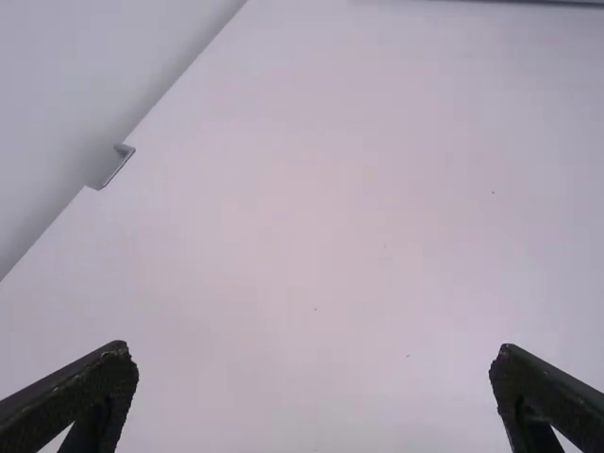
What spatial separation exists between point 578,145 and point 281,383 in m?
0.307

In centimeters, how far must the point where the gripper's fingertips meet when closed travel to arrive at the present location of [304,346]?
18.5

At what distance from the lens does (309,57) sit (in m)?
0.448

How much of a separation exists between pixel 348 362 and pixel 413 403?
4.9 cm

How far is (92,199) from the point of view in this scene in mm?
409

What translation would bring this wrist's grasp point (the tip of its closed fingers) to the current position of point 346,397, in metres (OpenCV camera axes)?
(0.024, 0.079, 0.154)

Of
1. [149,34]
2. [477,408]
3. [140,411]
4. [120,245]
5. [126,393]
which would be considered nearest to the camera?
[126,393]

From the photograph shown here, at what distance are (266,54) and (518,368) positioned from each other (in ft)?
1.568

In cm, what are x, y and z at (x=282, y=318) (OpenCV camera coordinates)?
(-2.1, 6.9, 28.7)

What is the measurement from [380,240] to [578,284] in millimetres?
140

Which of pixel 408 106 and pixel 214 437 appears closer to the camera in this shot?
pixel 214 437

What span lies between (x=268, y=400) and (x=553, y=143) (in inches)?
12.19

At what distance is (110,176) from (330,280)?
0.292m

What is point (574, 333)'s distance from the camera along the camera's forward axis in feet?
0.778

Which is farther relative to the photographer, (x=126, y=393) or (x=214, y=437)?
(x=214, y=437)

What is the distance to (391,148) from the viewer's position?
34.7 centimetres

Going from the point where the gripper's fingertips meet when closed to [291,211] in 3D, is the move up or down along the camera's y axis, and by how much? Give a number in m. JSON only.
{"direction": "up", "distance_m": 0.051}

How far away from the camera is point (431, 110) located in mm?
359

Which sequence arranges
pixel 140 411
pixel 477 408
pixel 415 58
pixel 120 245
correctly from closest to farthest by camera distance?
pixel 477 408 < pixel 140 411 < pixel 120 245 < pixel 415 58

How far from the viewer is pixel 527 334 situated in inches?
9.56

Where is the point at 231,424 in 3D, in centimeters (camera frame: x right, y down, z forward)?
(-5.5, 13.6, 25.7)

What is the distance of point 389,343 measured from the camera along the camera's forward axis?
0.852 ft

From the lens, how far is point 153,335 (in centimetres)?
30.6

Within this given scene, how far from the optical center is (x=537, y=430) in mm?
81

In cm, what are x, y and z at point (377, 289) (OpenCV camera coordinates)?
(5.2, 4.5, 28.2)

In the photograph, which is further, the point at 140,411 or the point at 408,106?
the point at 408,106

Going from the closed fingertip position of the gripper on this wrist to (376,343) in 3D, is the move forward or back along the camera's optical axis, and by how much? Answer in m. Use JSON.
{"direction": "forward", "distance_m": 0.167}
